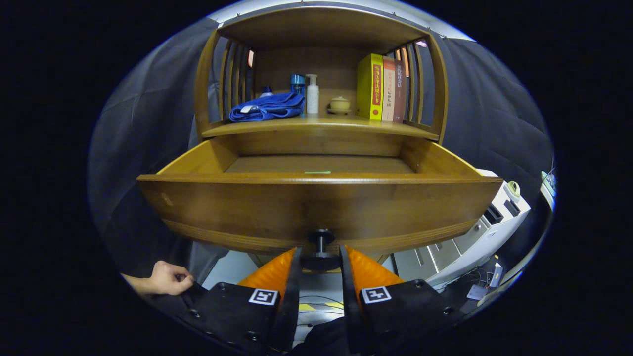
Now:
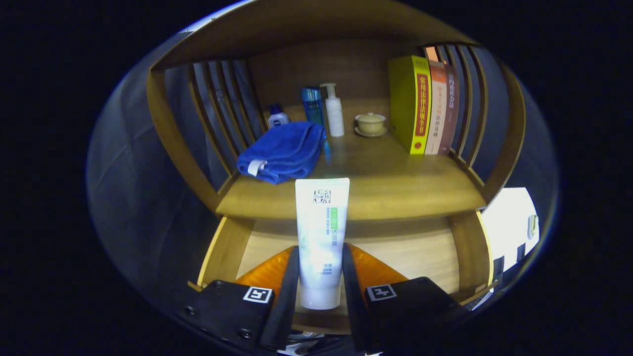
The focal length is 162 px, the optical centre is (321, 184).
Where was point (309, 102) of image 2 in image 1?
[295, 84]
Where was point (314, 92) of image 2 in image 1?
[300, 77]
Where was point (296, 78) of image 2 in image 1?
[291, 72]
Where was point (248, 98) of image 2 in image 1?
[255, 79]
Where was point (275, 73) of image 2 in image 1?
[277, 67]
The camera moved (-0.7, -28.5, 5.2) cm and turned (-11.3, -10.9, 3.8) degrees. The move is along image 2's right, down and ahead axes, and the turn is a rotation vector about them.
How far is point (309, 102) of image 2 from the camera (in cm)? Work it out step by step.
Match in image 1: (295, 84)
Lens distortion: too large to triangulate
Estimated depth ~ 36.9 cm
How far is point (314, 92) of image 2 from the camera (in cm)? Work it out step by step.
Match in image 1: (300, 77)
Lens distortion: too large to triangulate
Estimated depth ~ 34.7 cm
